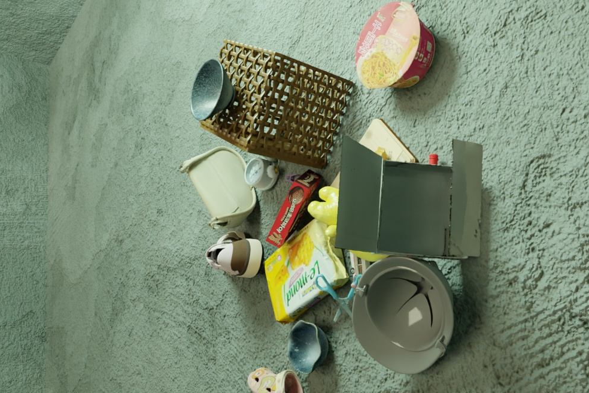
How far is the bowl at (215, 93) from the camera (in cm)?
119.5
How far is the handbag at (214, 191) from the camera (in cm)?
146.3
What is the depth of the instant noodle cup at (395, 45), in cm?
112.2
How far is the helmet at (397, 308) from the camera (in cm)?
97.1
